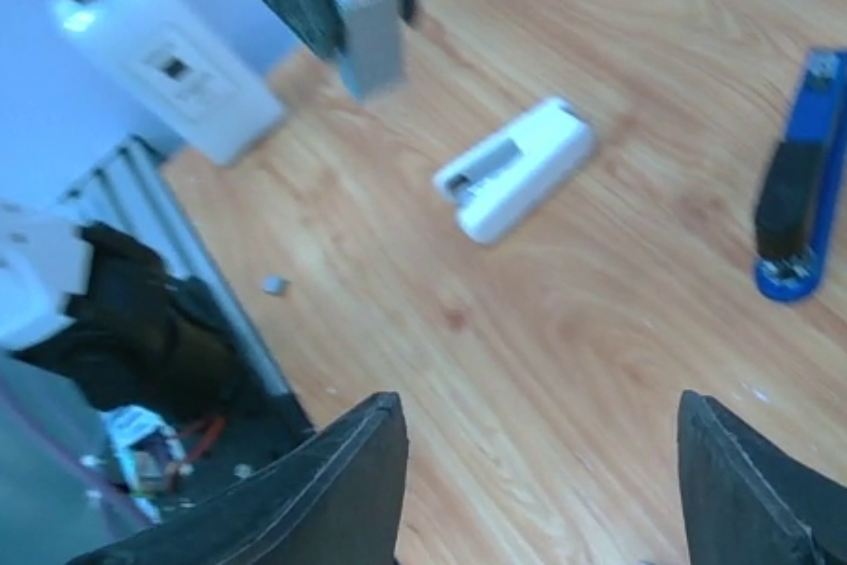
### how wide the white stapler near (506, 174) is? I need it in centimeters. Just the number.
6

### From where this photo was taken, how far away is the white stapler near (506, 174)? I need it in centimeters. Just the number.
52

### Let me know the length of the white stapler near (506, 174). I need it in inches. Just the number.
4

